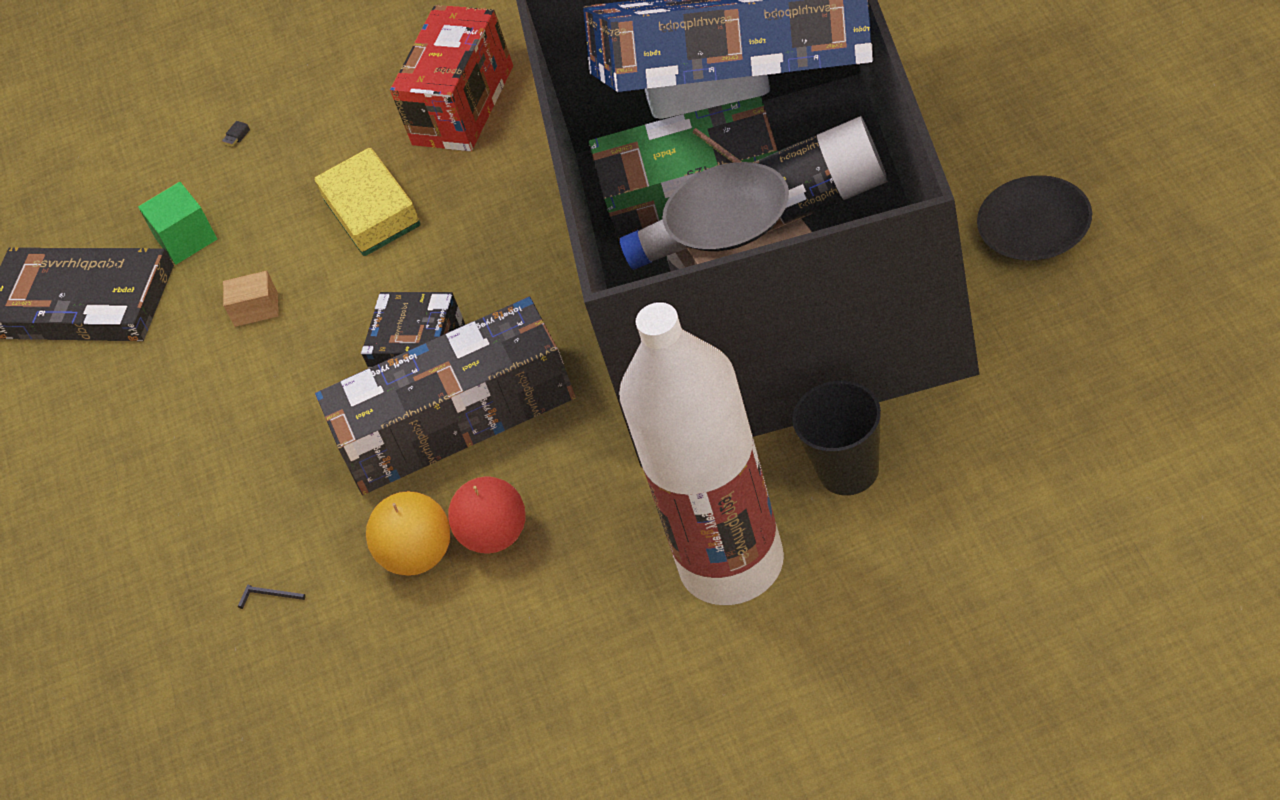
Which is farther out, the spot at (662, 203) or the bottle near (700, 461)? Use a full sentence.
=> Of the pair the spot at (662, 203) and the bottle near (700, 461), the one farther out is the spot at (662, 203).
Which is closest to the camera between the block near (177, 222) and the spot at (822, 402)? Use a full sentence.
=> Of the block near (177, 222) and the spot at (822, 402), the one in front from the camera's view is the spot at (822, 402).
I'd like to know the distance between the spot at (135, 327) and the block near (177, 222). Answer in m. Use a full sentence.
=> Measured in 3D, the distance from the spot at (135, 327) to the block near (177, 222) is 0.11 m.
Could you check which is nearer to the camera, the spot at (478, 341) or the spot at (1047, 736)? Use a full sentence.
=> Of the spot at (1047, 736) and the spot at (478, 341), the one nearer the lens is the spot at (1047, 736).
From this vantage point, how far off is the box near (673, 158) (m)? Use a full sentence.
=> The box near (673, 158) lies at roughly 2.06 m from the camera.
